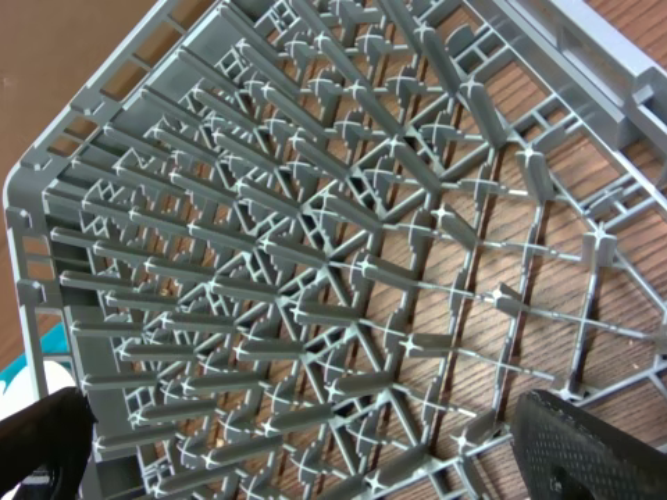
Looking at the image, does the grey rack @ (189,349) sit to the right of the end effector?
Nope

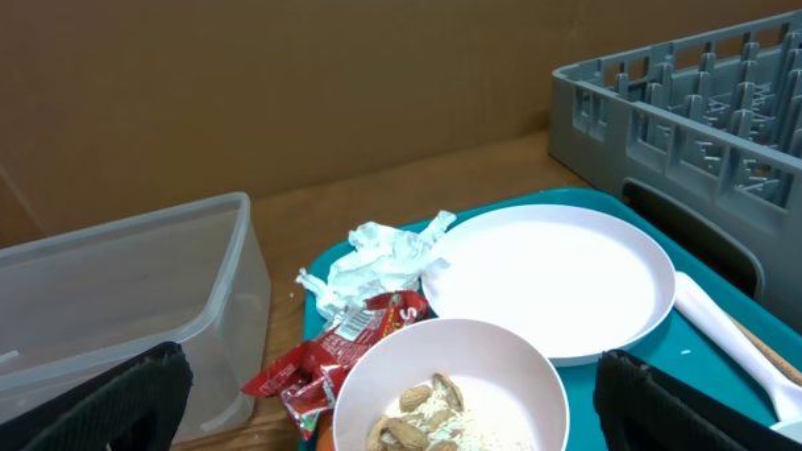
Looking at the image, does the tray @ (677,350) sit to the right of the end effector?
Yep

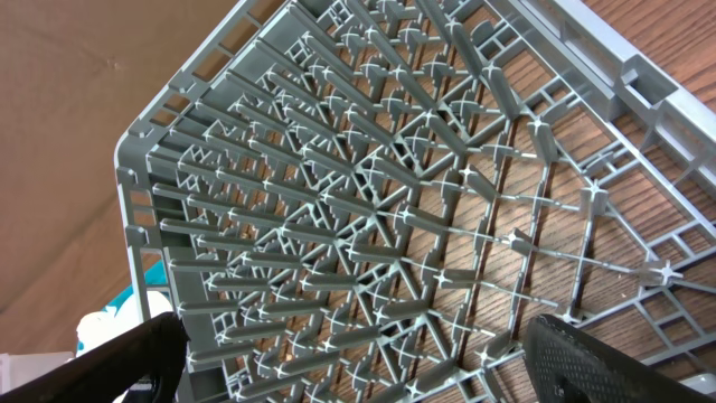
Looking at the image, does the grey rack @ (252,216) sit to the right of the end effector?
Nope

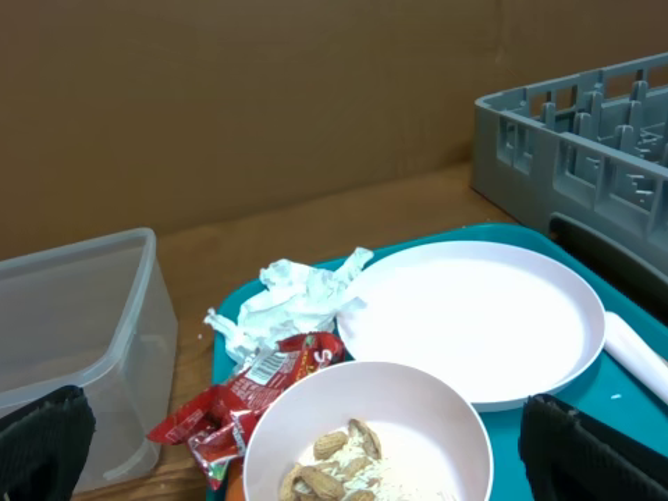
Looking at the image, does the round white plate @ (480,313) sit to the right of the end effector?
Yep

